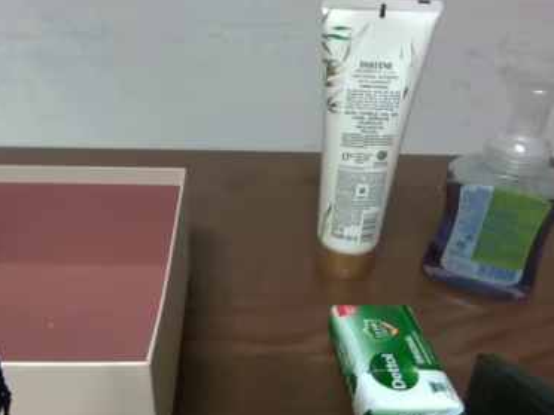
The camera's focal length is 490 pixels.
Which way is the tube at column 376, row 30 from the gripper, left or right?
The tube at column 376, row 30? right.
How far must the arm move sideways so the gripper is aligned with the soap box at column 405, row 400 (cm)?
Should be 9.6 cm to the right.
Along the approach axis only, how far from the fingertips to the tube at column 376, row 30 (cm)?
About 26.6 cm.
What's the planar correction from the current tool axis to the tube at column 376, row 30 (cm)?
Move 9.5 cm to the right and 4.9 cm up.
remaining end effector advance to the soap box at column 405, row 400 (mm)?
I'd say 125 mm.
